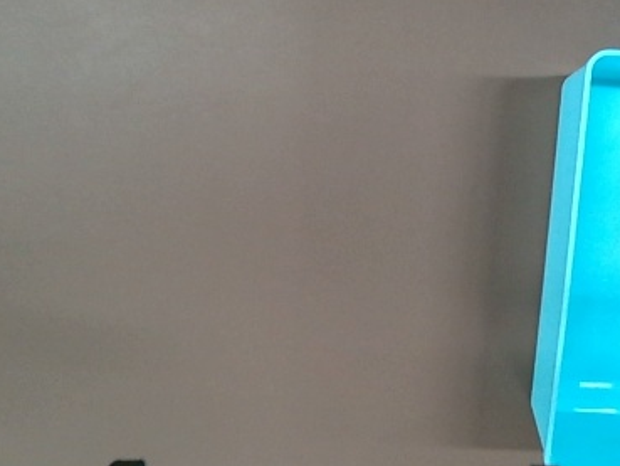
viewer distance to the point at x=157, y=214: 0.59 metres
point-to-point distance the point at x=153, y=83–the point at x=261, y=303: 0.21 metres
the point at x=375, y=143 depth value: 0.55 metres
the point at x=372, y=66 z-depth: 0.54 metres
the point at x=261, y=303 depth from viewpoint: 0.59 metres
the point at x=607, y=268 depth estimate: 0.54 metres
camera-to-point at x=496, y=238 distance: 0.55 metres
